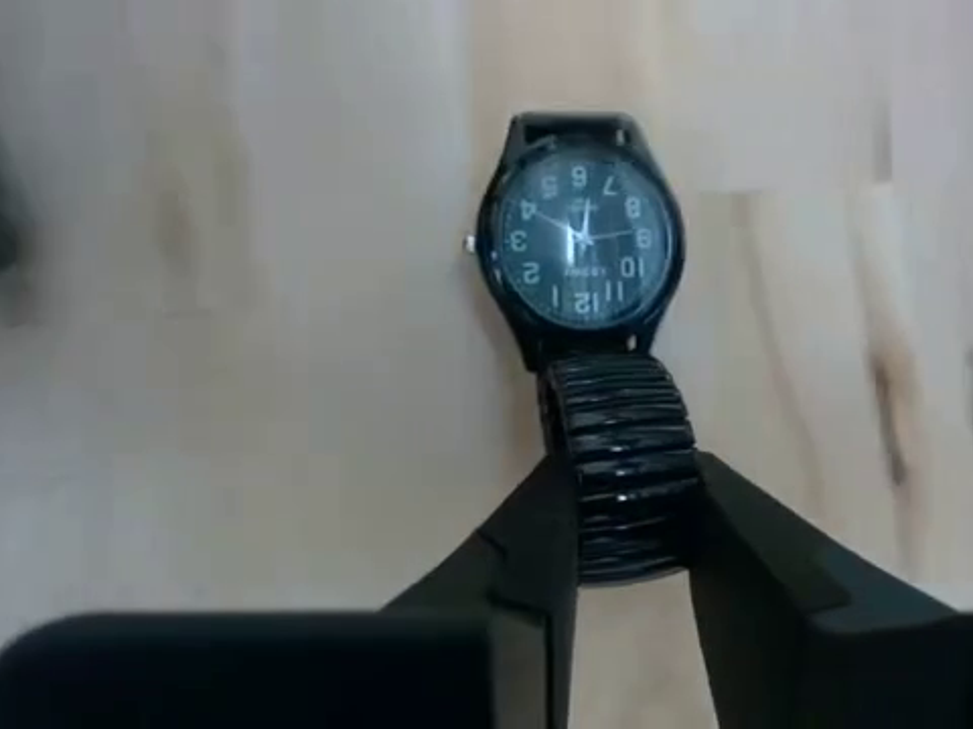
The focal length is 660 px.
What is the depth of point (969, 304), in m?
0.14
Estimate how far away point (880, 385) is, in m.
0.14
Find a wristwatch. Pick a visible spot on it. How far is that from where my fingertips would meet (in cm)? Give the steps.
Where the fingertips would meet: pixel (632, 479), depth ≈ 10.9 cm
Wristwatch: pixel (578, 239), depth ≈ 10.8 cm
Ahead = object depth - fingertip depth = 10.8 - 10.9 = -0.1 cm
Right of the fingertips ≈ -0.9 cm
Down from the fingertips ≈ -3.9 cm
Straight-line distance = √(ahead² + right² + down²) = √((-0.1)² + (-0.9)² + (-3.9)²) = 4.0 cm
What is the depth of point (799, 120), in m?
0.14
